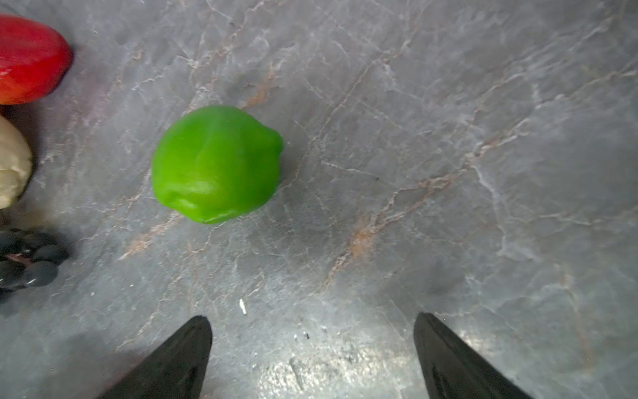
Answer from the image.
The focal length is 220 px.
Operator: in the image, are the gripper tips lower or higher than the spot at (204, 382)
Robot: higher
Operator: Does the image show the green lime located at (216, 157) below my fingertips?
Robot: no
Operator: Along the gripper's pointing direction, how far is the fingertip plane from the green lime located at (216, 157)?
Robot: 2.9 cm
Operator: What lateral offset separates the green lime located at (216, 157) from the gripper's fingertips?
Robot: 4.1 cm to the left
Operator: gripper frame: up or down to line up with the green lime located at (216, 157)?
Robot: up
